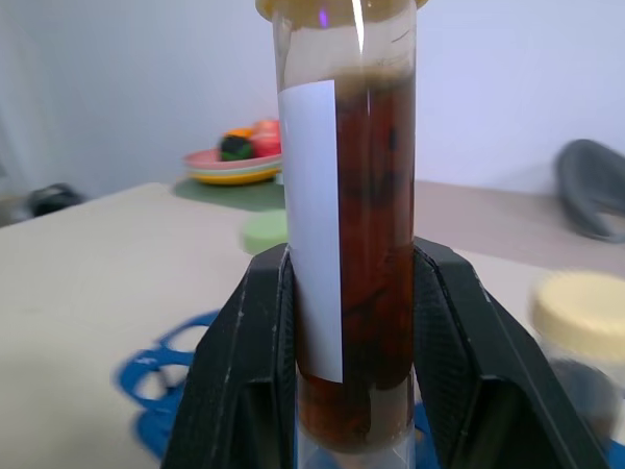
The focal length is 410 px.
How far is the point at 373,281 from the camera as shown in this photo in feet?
0.25

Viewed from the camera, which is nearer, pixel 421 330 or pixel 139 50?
pixel 421 330

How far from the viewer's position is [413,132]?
0.256ft

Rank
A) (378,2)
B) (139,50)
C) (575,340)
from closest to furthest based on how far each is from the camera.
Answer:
(378,2) → (575,340) → (139,50)

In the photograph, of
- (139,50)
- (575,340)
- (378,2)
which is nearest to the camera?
(378,2)

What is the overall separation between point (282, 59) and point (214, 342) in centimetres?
5.0

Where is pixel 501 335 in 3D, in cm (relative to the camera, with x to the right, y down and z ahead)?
(2.8, 1.5, 6.2)

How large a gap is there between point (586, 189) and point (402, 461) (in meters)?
0.47

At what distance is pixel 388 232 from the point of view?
2.94 inches

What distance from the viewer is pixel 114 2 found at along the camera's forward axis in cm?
82.8

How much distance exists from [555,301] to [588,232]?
35.4 cm

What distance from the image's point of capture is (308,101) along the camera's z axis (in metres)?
0.07

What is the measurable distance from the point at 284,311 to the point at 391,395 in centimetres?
3.2

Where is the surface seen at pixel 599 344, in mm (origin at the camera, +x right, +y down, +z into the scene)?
(90, 34, 129)

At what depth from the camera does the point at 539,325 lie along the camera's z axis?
0.14 meters

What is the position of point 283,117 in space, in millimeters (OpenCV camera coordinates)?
(-5, -21, 75)

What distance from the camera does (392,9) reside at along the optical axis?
0.07 m

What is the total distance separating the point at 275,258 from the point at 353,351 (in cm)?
2.3

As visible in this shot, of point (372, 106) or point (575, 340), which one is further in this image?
point (575, 340)

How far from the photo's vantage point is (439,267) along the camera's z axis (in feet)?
0.24

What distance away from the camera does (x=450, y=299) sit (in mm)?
67

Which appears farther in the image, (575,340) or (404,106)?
(575,340)
